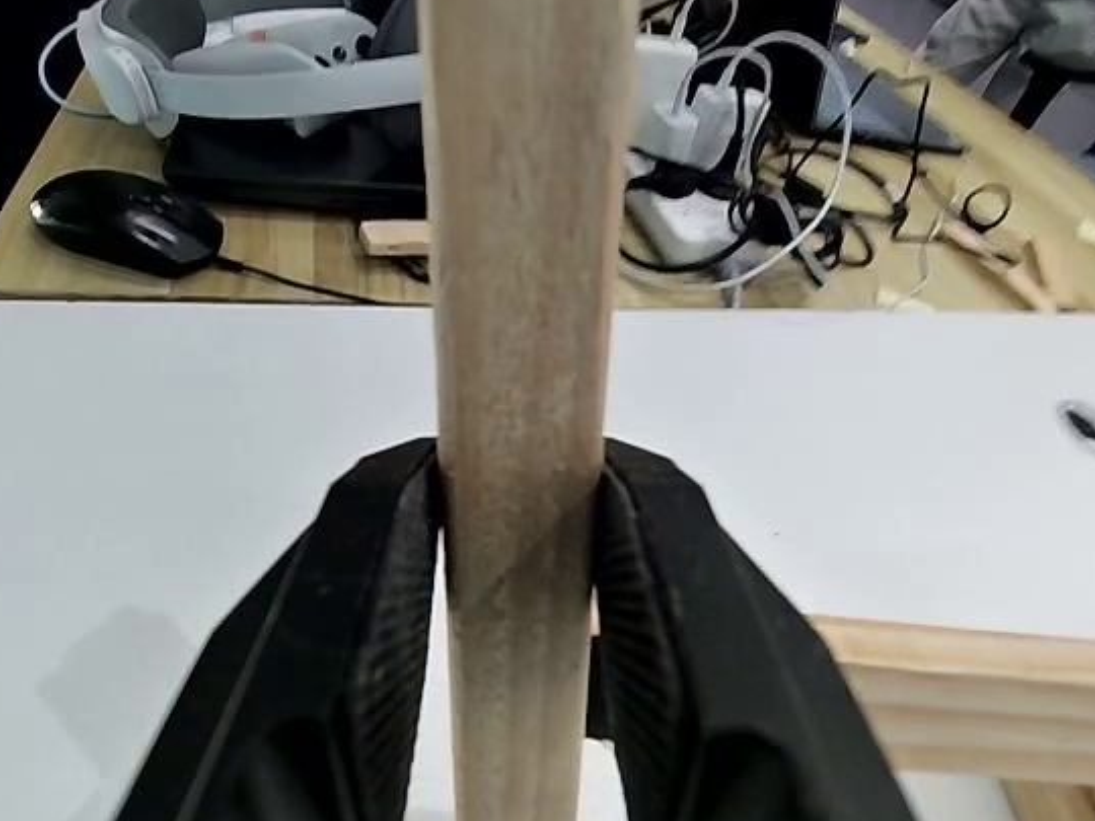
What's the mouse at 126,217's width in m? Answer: ~0.061 m
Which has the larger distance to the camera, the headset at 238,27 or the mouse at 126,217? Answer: The headset
